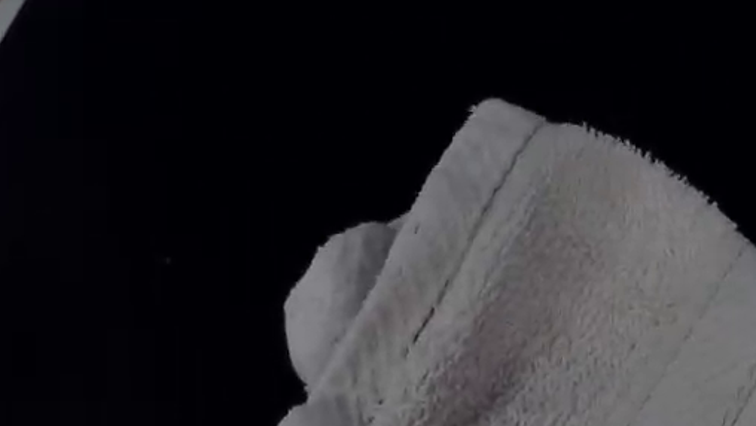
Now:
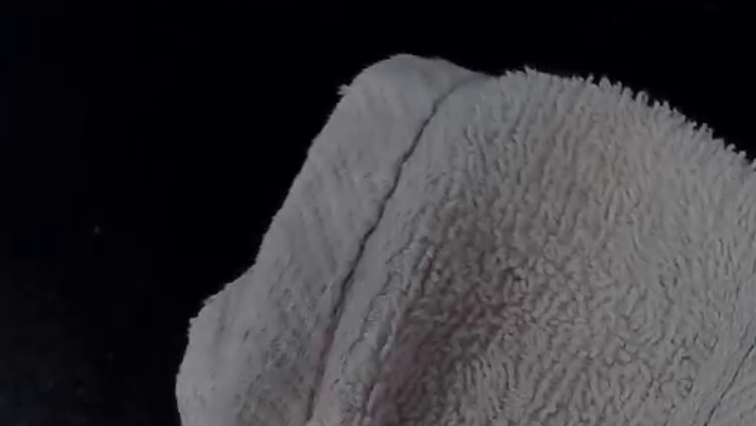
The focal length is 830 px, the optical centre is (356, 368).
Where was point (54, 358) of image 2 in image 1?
[136, 364]
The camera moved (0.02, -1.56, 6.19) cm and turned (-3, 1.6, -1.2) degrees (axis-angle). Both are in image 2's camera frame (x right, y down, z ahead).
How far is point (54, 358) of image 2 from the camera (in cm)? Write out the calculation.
Match in image 1: (136, 364)
Lens distortion: too large to triangulate
Depth ≈ 22.4 cm
